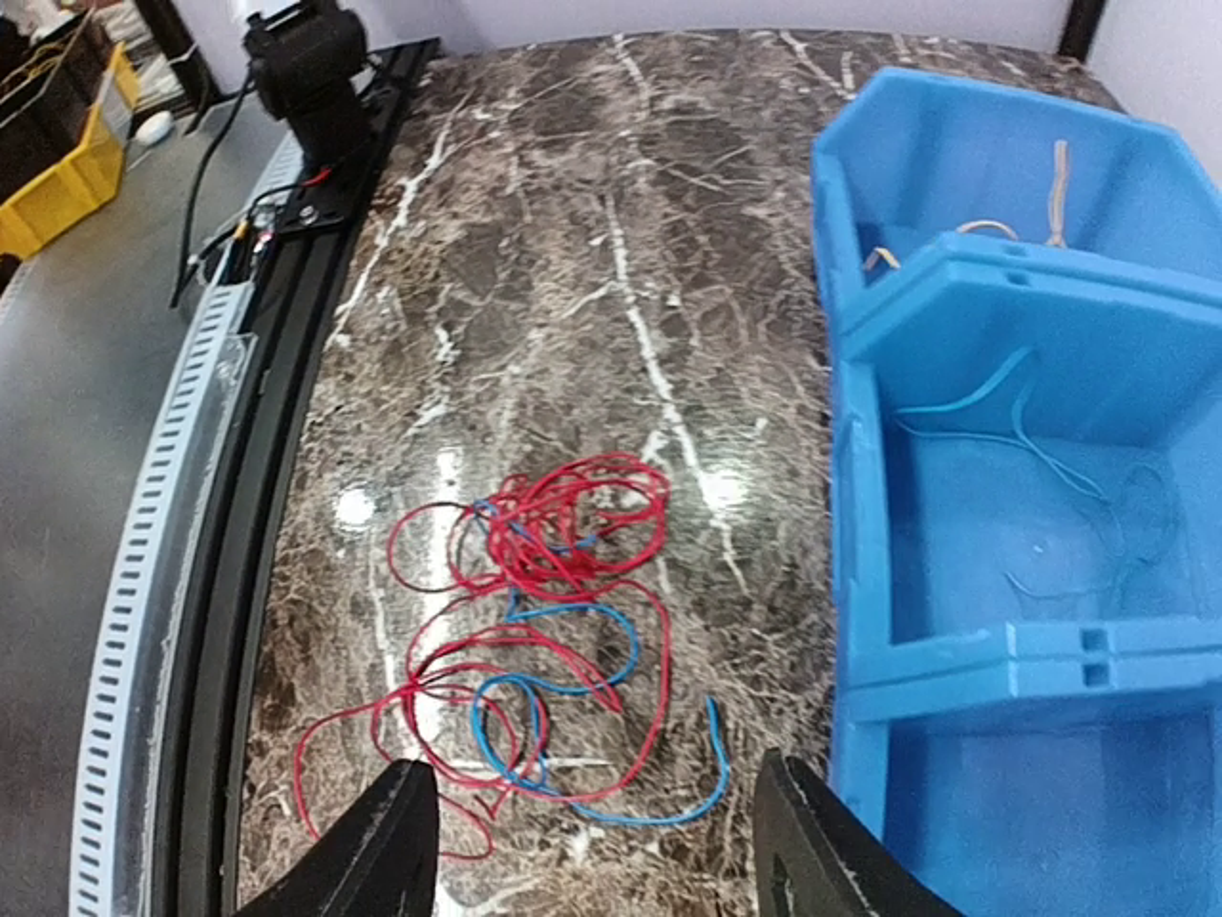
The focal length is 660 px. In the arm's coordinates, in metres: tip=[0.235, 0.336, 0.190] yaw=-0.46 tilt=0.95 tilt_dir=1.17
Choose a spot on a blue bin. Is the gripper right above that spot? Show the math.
Blue bin: pixel (930, 153)
Spot straight below the gripper: (635, 789)
Error right in the picture ≈ 0.187 m
Error up in the picture ≈ 0.309 m
Picture right, in the arm's axes = (cos(yaw), sin(yaw)) = (cos(-0.46), sin(-0.46)) = (0.896, -0.444)
Picture up, in the arm's axes = (-sin(yaw), cos(yaw)) = (0.444, 0.896)
Move = error right · picture right + error up · picture up = 0.187 · (0.896, -0.444) + 0.309 · (0.444, 0.896) = (0.305, 0.194) m
New position = tip + move = (0.235, 0.336) + (0.305, 0.194) = (0.540, 0.530) m
Distance to move = √(0.305² + 0.194²) = 0.361 m
Lined up (within 0.02 m)? 0.361 ≥ 0.02, so no
